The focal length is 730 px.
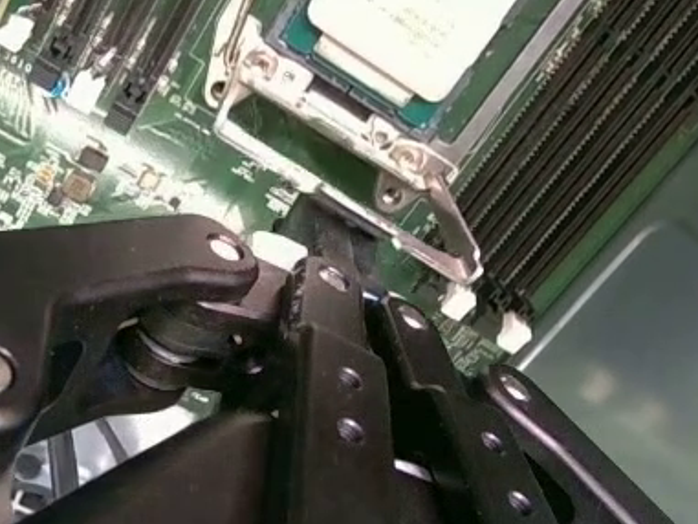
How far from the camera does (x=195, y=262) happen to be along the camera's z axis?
107mm

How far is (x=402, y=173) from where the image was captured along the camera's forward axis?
203mm

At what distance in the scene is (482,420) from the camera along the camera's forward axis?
0.102 m

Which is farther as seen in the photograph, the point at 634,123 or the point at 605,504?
the point at 634,123

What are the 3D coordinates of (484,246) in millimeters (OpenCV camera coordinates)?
(39, -5, 217)

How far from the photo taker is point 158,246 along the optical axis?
0.344ft

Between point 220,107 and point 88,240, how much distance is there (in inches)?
4.21

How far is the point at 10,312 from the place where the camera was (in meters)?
0.074

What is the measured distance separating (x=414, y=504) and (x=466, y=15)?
0.441ft

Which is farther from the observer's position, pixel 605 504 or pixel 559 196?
pixel 559 196

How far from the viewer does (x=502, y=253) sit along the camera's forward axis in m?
0.219

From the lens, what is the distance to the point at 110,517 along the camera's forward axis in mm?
63

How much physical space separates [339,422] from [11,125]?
0.153 metres

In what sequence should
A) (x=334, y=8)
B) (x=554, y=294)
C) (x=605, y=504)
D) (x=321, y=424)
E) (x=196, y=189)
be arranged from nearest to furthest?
1. (x=321, y=424)
2. (x=605, y=504)
3. (x=334, y=8)
4. (x=196, y=189)
5. (x=554, y=294)

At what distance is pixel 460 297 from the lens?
0.680 feet

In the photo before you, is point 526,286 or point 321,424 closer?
point 321,424

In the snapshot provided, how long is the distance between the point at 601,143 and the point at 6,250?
0.170 metres

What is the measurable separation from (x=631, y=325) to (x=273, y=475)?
15.2 cm

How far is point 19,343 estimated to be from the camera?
0.071 m

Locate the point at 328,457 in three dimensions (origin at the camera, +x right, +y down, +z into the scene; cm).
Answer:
(-0.2, 2.0, 7.6)

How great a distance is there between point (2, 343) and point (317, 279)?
66 mm

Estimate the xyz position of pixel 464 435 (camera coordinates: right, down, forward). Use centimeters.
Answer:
(1.5, 2.2, 9.6)

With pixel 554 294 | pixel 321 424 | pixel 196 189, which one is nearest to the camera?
pixel 321 424
